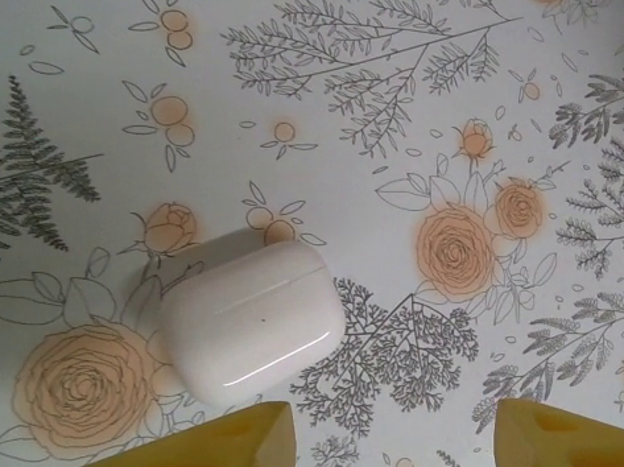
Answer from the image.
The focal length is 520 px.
Q1. need width of the closed white charging case
Answer in millimetres. Answer in a sentence.
A1. For the closed white charging case, the width is 57 mm.

Q2. What's the range from the camera to the closed white charging case? Answer in millimetres. Answer in a sentence.
A2. The camera depth at the closed white charging case is 167 mm.

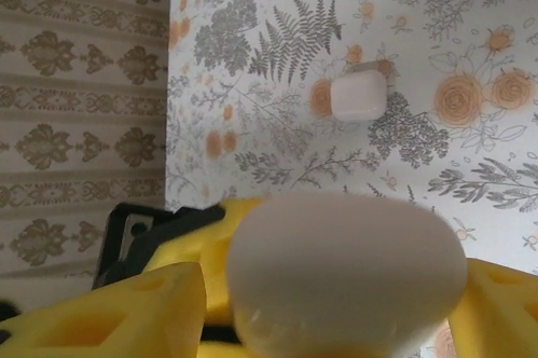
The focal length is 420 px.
Q3. need width of the white rounded charging case
Answer in millimetres. Answer in a sentence.
A3. For the white rounded charging case, the width is 31 mm.

Q4. What's the range from the camera to the white rounded charging case? Answer in millimetres. Answer in a sentence.
A4. The camera depth at the white rounded charging case is 77 mm.

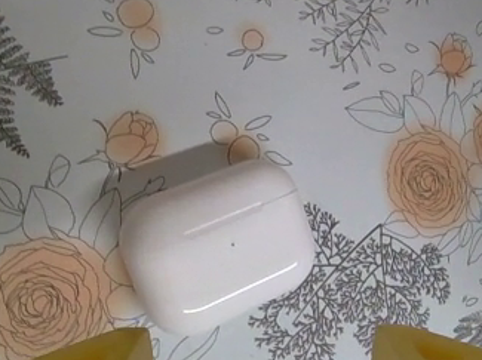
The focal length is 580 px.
Q5. need width of the closed case
Answer in millimetres. Tell me briefly.
A5. For the closed case, the width is 57 mm.

Q6. What's the range from the camera to the closed case? Answer in millimetres. Tell me briefly.
A6. The camera depth at the closed case is 173 mm.

